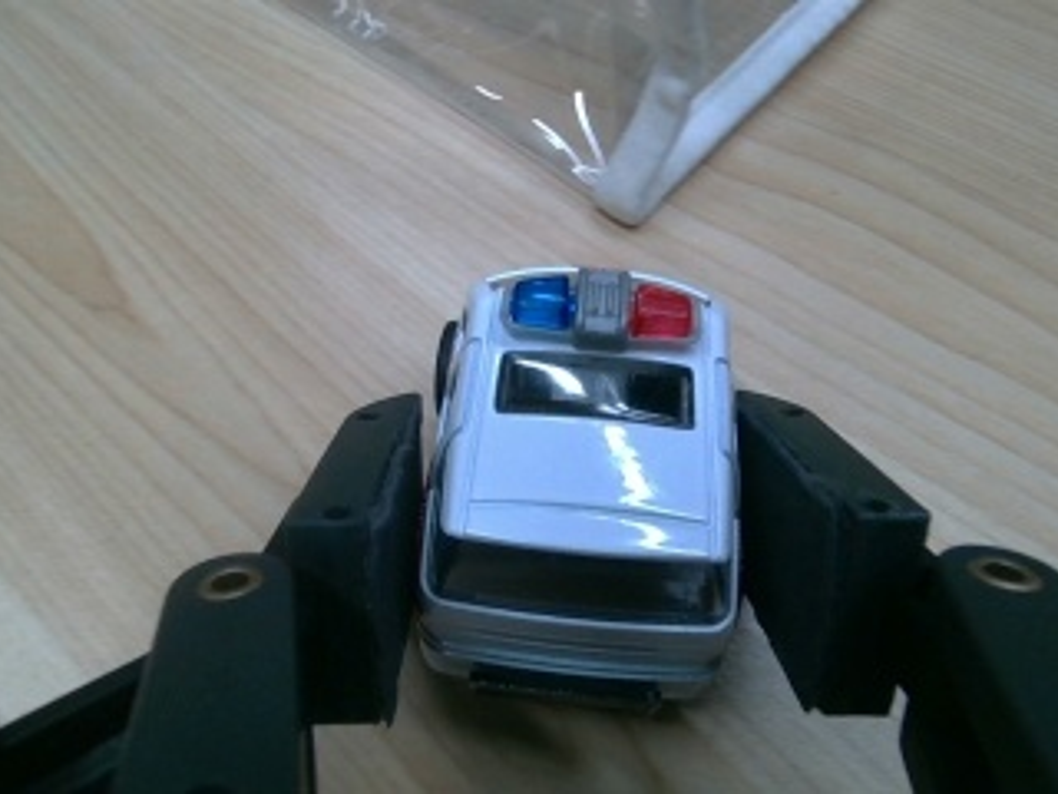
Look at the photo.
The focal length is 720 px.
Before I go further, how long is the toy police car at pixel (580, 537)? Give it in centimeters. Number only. 4.9
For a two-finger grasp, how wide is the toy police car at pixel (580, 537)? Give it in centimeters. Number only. 3.3
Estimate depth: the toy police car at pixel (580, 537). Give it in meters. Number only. 0.073
